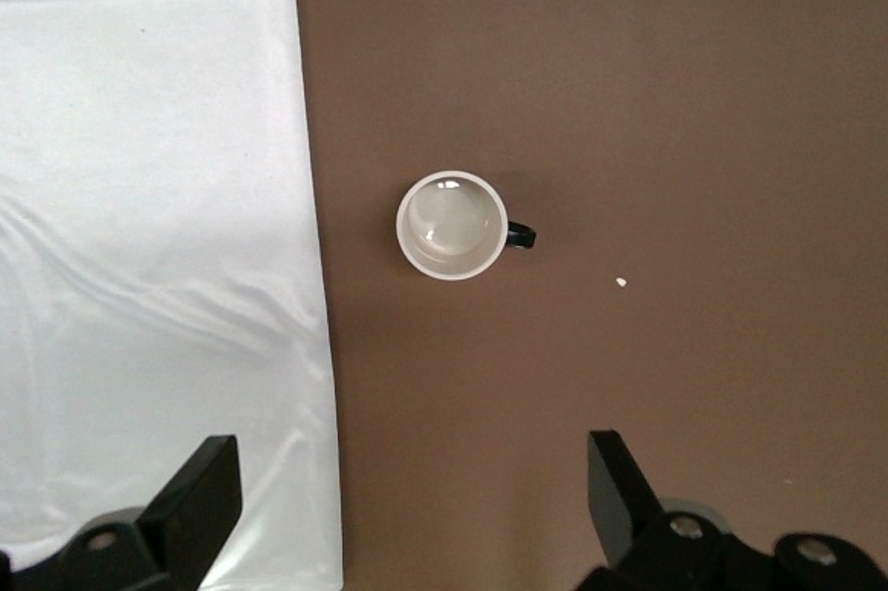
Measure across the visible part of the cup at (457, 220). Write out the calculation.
Physical size: about 10.3 cm
Edges: (434, 174), (483, 269)
Size in the image = sqrt((483 - 434)^2 + (269 - 174)^2) = 107 px
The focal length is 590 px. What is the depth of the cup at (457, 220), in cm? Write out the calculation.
Depth = focal length * physical size / size in the image = 590 * 10.3 / 107 = 56.8 cm
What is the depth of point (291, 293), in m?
0.59
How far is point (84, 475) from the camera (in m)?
0.61
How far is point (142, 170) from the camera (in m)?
0.57
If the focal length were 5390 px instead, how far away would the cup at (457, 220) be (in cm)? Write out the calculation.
Depth = focal length * physical size / size in the image = 5390 * 10.3 / 107 = 518.9 cm
